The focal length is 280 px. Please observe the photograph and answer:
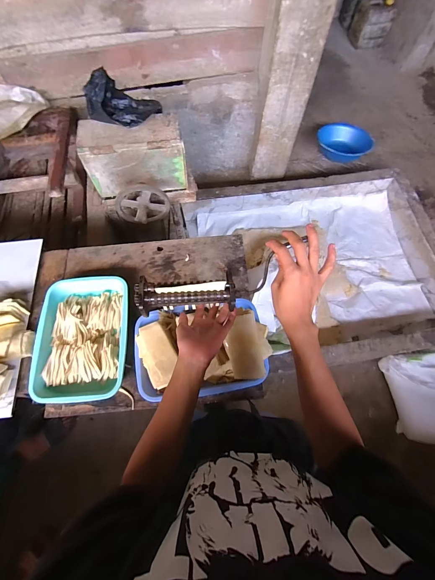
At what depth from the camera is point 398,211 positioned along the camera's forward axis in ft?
5.861

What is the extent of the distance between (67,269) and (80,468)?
1.219 metres

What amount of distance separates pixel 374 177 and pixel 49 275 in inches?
76.25

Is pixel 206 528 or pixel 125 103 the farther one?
pixel 125 103

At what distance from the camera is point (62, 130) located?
1.226 m

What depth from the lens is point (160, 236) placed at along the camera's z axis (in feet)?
4.143

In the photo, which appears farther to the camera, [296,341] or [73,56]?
[73,56]

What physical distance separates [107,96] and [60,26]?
0.644m

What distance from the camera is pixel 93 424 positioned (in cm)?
143.5

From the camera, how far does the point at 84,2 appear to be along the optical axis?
1174 millimetres

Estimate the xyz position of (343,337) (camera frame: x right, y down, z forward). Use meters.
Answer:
(0.709, 0.270, 1.548)

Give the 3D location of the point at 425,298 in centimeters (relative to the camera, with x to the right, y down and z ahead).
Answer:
(125.6, 4.9, 166.0)

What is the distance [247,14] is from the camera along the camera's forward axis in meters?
1.329

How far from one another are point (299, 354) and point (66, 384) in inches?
22.16

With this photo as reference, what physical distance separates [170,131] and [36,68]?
993 mm

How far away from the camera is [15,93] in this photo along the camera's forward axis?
1358 millimetres

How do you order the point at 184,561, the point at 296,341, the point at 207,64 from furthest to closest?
the point at 207,64 → the point at 296,341 → the point at 184,561

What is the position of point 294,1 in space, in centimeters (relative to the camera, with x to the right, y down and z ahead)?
(31.3, -117.5, 111.8)

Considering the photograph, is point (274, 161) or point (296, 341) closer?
point (296, 341)

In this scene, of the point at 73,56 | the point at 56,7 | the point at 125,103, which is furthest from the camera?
the point at 73,56

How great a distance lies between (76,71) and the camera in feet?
4.487

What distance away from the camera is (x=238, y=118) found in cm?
169.9

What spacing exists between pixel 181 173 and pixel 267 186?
0.833 metres
